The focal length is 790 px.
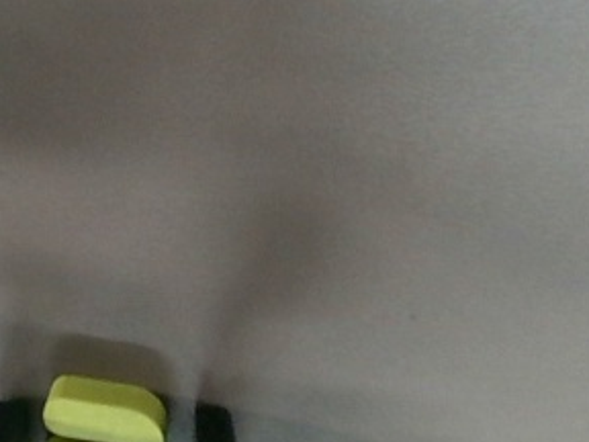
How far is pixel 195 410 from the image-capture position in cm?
15.6

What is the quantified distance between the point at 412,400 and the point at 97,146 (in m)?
0.077

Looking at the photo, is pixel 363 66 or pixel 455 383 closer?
pixel 363 66

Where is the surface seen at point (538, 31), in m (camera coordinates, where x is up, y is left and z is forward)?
(0.031, -0.039, 0.133)

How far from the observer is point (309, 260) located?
0.146m

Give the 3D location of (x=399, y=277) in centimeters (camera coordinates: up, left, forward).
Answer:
(-1.0, -1.8, 14.9)

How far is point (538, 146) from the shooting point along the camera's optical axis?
0.463 ft

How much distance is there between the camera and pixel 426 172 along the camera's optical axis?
5.56 inches

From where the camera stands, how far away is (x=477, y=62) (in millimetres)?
134

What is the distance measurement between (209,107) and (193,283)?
0.033 meters

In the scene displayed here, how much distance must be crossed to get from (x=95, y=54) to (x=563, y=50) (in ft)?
0.251

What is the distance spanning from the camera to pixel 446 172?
0.464 feet

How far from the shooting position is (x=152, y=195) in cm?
13.8

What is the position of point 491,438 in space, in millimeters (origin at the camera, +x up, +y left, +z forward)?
(-42, -37, 165)

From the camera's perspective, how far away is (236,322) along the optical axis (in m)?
0.149

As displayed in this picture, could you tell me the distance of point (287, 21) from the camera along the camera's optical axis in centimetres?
12.8

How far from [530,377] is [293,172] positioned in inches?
2.42

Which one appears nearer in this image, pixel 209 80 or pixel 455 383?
pixel 209 80

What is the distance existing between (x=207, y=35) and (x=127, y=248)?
0.135 feet
